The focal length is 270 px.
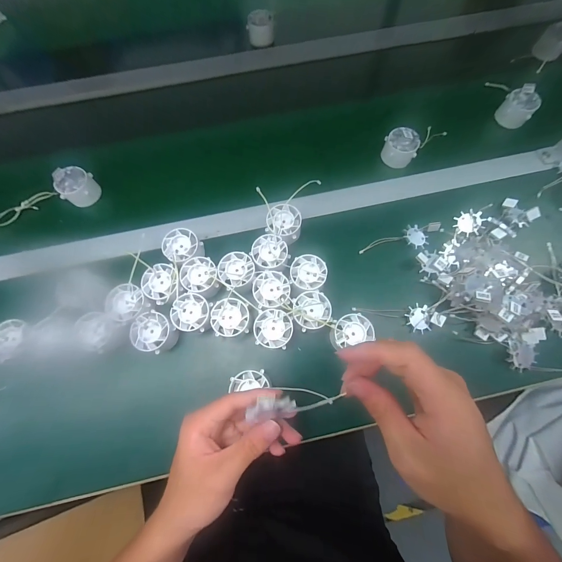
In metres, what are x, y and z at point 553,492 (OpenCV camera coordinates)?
(0.403, 0.313, 0.404)

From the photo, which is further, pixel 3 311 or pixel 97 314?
pixel 3 311

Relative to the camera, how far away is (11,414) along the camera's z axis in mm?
369

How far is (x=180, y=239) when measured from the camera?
381 millimetres

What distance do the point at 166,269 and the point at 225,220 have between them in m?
0.11

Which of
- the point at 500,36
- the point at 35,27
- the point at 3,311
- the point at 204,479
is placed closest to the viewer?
the point at 204,479

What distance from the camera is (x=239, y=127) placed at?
57.4 centimetres

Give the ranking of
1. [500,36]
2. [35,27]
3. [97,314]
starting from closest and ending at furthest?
[97,314] → [500,36] → [35,27]

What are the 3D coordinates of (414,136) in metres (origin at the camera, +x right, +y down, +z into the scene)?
(0.208, -0.225, 0.425)

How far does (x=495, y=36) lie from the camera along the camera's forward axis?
0.55 m

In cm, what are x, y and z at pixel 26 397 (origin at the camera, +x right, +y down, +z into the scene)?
(-34.6, 15.8, 37.1)

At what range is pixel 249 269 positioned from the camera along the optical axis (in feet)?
1.21

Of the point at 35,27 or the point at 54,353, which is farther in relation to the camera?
the point at 35,27

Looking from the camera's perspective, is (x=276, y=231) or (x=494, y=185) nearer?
(x=276, y=231)

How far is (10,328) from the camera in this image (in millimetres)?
348

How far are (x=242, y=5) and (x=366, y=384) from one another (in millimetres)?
895

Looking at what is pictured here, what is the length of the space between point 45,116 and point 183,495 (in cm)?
65.8

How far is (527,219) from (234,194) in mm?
535

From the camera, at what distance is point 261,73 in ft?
1.76

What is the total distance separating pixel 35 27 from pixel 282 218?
794 mm

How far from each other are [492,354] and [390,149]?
332mm

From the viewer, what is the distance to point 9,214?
1.392 ft

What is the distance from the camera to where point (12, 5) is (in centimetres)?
58.5
